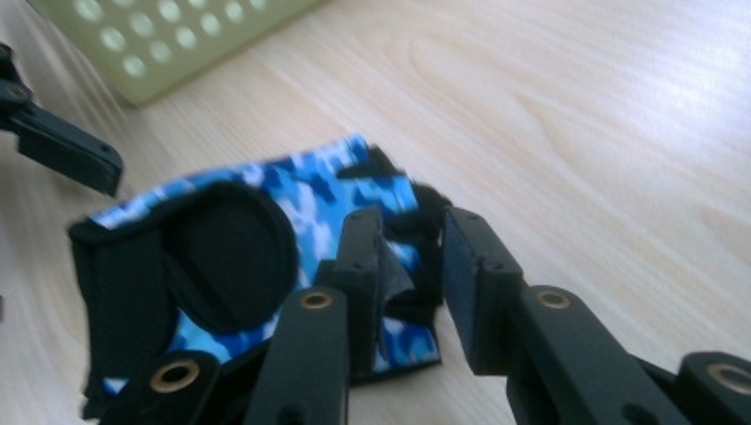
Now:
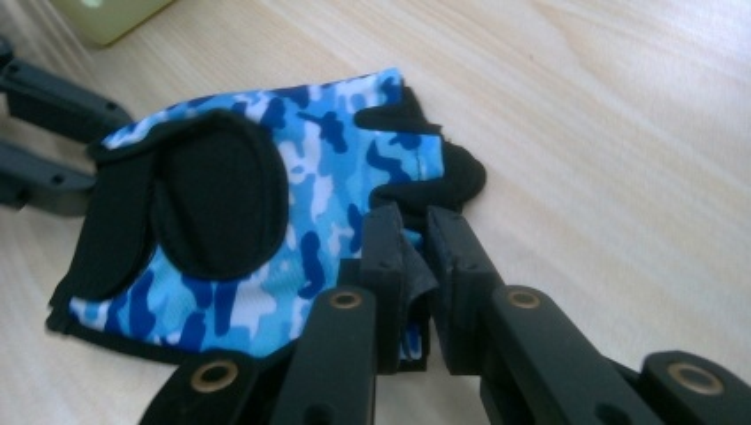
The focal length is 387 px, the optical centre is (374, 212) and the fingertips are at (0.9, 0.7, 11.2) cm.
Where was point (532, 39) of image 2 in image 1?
[513, 125]
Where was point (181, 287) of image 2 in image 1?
[214, 345]
